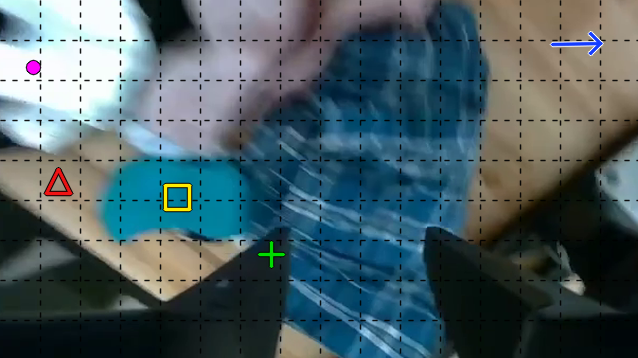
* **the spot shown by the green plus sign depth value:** 3.2 inches
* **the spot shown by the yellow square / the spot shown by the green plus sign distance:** 10.9 inches
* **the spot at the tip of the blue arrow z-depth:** 9.9 inches
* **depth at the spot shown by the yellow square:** 13.0 inches
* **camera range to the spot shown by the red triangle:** 13.7 inches
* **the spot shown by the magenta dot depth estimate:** 9.0 inches
